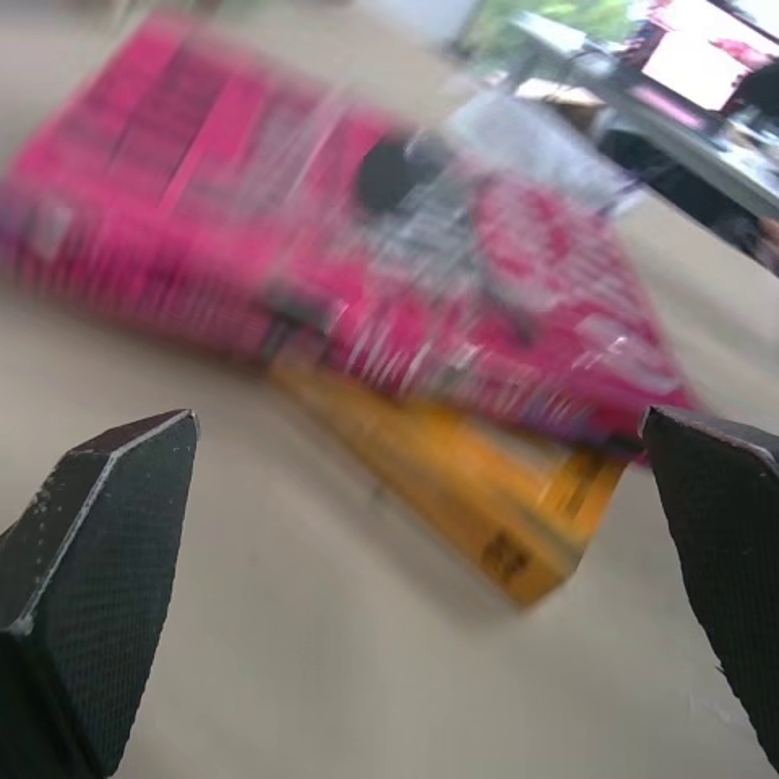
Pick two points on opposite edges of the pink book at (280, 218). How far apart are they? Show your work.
Real size ~ 22.6 cm
Edge pixels: (42, 127), (679, 372)
Size in the image = sqrt((679 - 42)**2 + (372 - 127)**2) = 682 px
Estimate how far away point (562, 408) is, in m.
0.206
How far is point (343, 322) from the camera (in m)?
0.185
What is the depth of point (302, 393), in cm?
21.4
